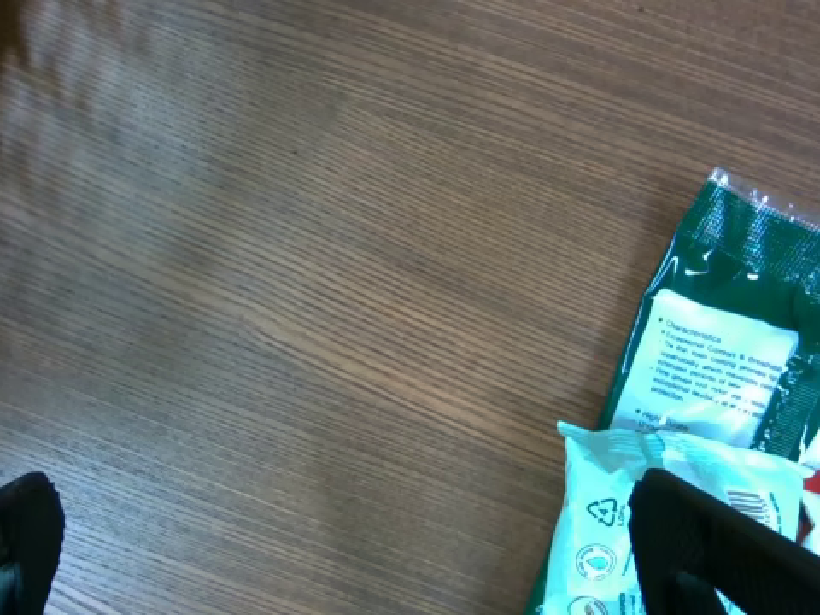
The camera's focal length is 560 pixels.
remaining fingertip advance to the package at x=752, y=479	0.073 m
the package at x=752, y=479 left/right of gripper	right
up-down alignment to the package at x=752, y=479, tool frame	0.063 m down
